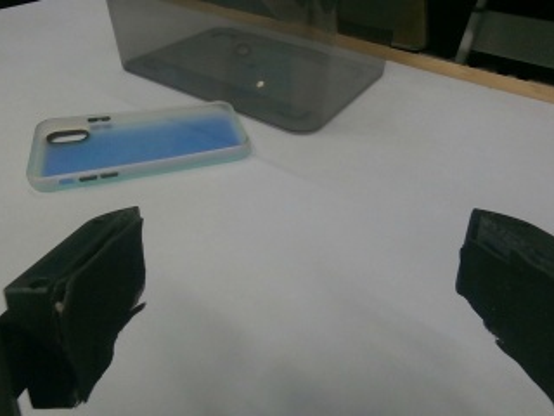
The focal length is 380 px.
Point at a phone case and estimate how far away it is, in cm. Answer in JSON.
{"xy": [90, 149], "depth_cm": 27.2}
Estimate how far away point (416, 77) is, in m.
0.38
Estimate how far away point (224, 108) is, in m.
0.32
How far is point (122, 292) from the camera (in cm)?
8.0
